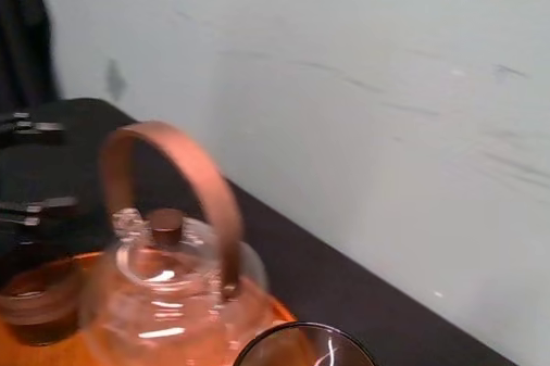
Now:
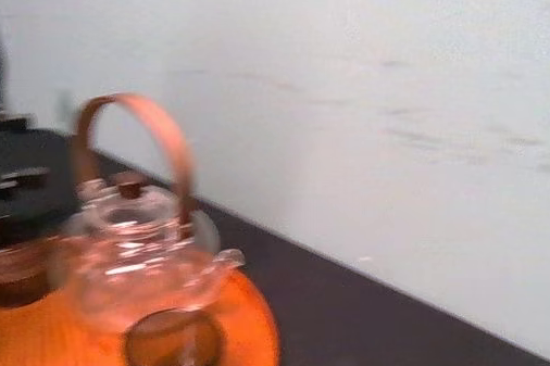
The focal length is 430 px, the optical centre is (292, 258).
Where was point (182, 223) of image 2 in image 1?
[225, 282]
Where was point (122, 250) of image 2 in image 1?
[158, 309]
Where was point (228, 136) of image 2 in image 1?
[286, 133]
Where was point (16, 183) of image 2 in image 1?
[42, 219]
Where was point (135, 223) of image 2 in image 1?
[173, 276]
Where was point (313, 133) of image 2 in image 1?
[389, 144]
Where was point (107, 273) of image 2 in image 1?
[140, 335]
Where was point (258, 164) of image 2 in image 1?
[319, 169]
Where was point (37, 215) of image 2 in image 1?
[78, 215]
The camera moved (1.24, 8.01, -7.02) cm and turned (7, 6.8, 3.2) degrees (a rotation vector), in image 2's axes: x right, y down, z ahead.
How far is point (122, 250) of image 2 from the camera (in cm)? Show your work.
Match in image 1: (158, 309)
Lens distortion: small
With the camera's turn undone = (158, 309) rotated by (-7, -6.8, -3.2) degrees = (100, 377)
Shift in y = 377 − 250 = 127 px
Pixels from centre = 377 − 258 = 119 px
Depth = (focal length × move down − pixels from centre × move ahead) ÷ shift = (430 × 8.01 − 119 × (-7.02)) ÷ 127 = (3444.3 − (-835.38)) ÷ 127 = 4279.68 ÷ 127 = 33.7 cm
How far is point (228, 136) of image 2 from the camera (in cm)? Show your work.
Match in image 1: (286, 133)
Lens distortion: small
With the camera's turn undone = (286, 133) rotated by (-7, -6.8, -3.2) degrees = (230, 189)
Shift in y = 189 − 136 = 53 px
Pixels from centre = 189 − 258 = -69 px
Depth = (focal length × move down − pixels from centre × move ahead) ÷ shift = (430 × 8.01 − (-69) × (-7.02)) ÷ 53 = (3444.3 − 484.38) ÷ 53 = 2959.92 ÷ 53 = 55.8 cm
